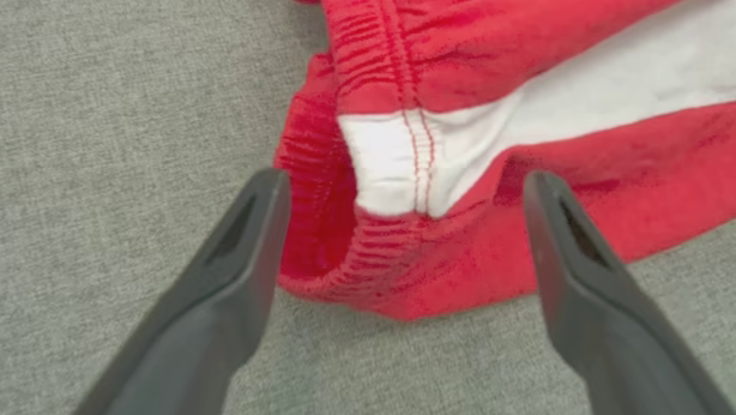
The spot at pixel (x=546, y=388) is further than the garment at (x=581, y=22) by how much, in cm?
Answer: 4.3 cm
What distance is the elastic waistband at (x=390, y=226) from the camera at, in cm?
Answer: 12.5 cm
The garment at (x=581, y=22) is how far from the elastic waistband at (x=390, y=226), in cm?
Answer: 6.7 cm
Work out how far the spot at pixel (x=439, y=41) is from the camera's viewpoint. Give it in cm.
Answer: 12.7 cm
